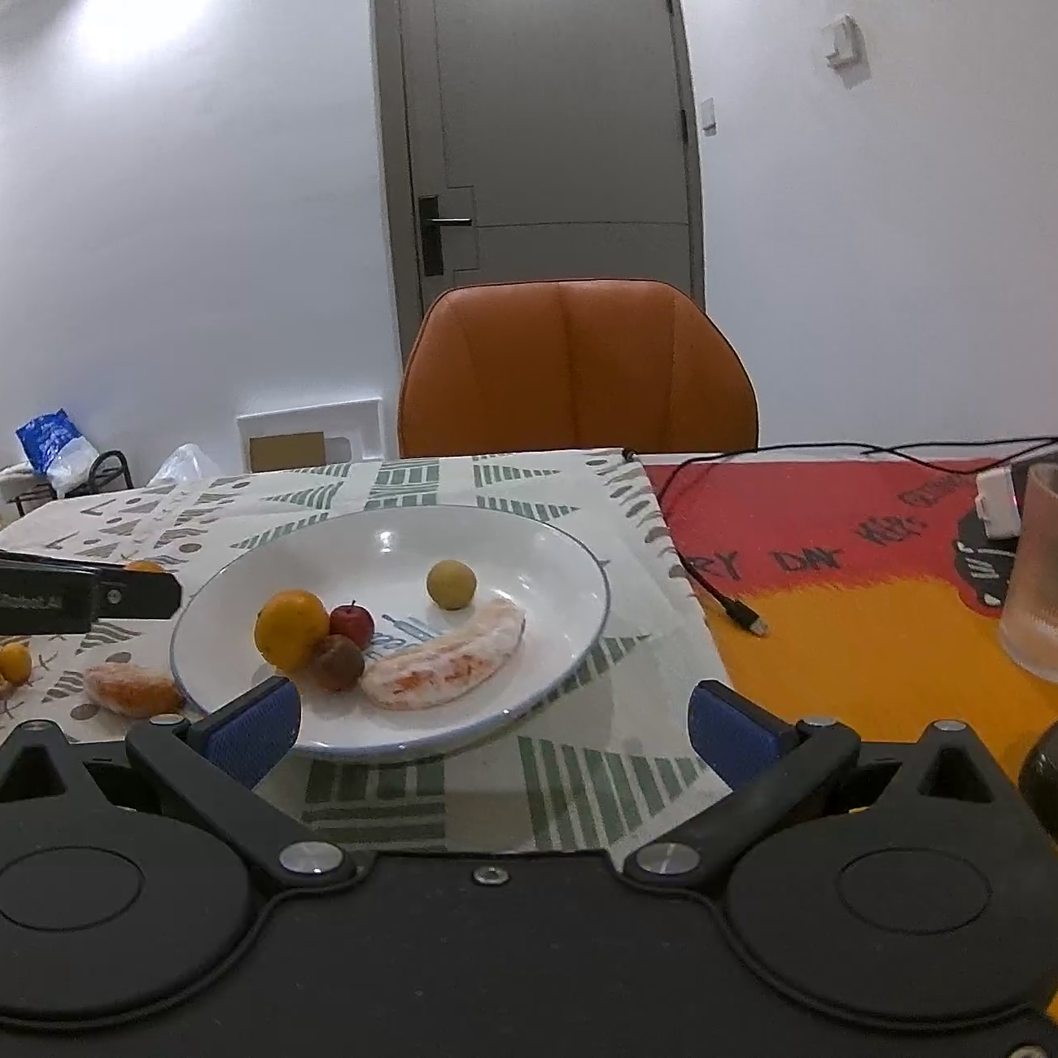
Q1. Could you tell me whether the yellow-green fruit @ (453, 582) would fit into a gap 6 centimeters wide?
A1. Yes

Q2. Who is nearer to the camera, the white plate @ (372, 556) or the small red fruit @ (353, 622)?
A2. The small red fruit

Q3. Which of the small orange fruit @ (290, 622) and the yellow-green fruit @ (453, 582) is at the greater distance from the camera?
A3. The yellow-green fruit

